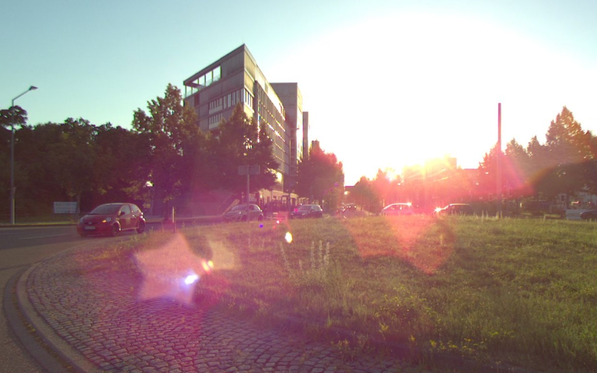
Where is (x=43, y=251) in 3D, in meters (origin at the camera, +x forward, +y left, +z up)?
(15.76, 8.09, -1.99)

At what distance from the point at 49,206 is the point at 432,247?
75.8 m

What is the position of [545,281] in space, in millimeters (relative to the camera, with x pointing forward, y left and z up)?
(6956, -3540, -1324)

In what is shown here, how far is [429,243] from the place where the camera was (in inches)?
488

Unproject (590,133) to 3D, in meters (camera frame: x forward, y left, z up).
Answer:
(65.85, -39.65, 7.07)

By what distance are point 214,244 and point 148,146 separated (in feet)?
116

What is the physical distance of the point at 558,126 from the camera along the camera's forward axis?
2679 inches

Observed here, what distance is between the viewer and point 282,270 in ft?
27.9

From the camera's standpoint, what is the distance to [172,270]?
881 cm

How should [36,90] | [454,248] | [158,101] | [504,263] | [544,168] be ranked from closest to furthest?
[504,263], [454,248], [36,90], [158,101], [544,168]

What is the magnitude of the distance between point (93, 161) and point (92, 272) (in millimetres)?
34599

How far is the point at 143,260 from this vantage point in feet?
34.0

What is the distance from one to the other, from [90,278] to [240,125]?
4799cm

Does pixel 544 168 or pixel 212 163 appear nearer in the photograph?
pixel 212 163

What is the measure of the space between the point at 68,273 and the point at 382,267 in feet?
19.7

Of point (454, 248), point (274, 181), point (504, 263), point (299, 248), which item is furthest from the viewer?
point (274, 181)

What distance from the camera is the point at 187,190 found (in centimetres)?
4831

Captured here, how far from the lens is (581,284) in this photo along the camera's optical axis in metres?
6.51

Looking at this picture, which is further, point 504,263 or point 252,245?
point 252,245

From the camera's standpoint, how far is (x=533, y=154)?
225ft

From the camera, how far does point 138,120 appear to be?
48.9 meters

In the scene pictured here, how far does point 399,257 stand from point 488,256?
1.80m

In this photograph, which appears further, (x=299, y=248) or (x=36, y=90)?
(x=36, y=90)
